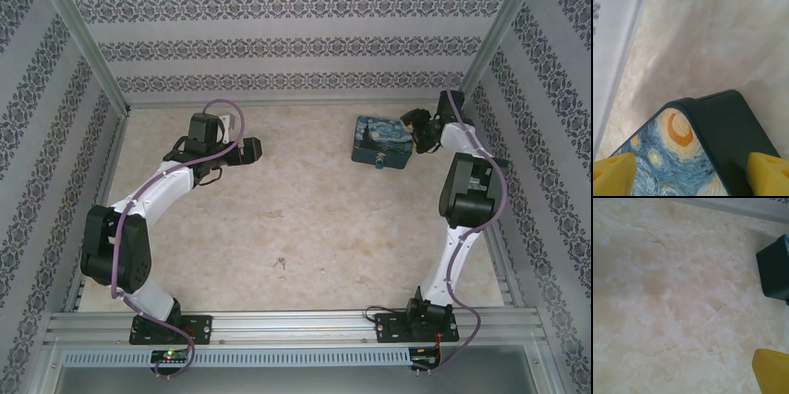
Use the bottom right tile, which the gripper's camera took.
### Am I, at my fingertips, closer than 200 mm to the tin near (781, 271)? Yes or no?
No

